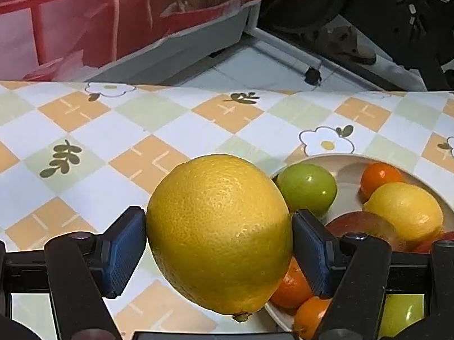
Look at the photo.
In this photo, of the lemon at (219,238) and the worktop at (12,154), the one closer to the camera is the lemon.
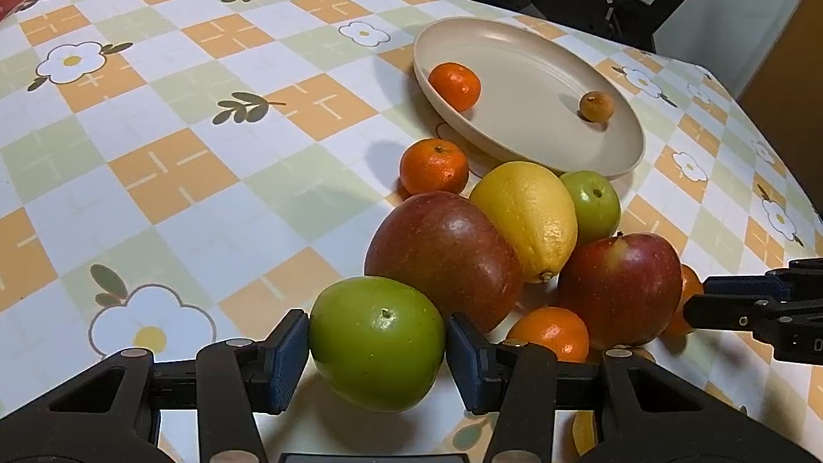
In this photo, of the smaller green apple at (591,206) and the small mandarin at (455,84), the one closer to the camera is the smaller green apple.
